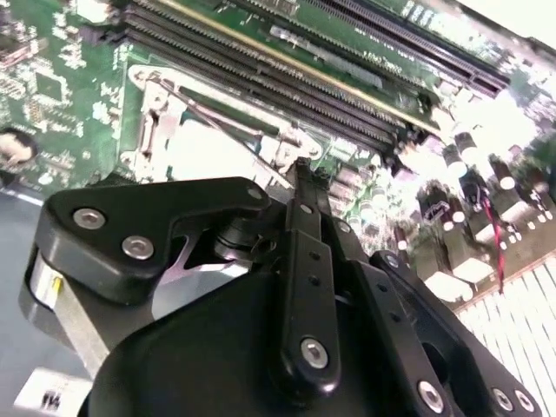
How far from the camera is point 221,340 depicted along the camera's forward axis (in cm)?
6.5

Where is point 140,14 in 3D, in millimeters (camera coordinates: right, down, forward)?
(-57, -81, 143)

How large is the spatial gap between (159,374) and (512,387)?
81mm

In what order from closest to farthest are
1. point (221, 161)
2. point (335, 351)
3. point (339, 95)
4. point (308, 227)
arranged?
point (335, 351), point (308, 227), point (339, 95), point (221, 161)

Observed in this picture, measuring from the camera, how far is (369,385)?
70mm

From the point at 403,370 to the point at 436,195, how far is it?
0.453ft

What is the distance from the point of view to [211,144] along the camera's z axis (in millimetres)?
179

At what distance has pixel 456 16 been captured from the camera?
13.0 cm

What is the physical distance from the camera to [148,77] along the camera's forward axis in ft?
0.54

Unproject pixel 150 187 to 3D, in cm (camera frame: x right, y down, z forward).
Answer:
(-3.3, -0.5, 9.1)

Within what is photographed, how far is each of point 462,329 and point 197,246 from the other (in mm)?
81

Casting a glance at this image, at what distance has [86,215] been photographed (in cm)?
7.3

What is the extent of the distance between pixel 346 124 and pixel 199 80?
73mm

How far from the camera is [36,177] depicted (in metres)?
0.23

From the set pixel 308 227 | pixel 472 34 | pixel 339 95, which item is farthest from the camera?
pixel 339 95

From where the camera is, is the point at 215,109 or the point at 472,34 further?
the point at 215,109

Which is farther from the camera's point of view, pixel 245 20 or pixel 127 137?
pixel 127 137

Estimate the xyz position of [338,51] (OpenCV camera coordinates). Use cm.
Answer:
(2.5, -6.3, 14.0)

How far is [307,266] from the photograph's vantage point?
8.5cm

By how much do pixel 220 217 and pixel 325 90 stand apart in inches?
3.53

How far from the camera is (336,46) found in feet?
0.47
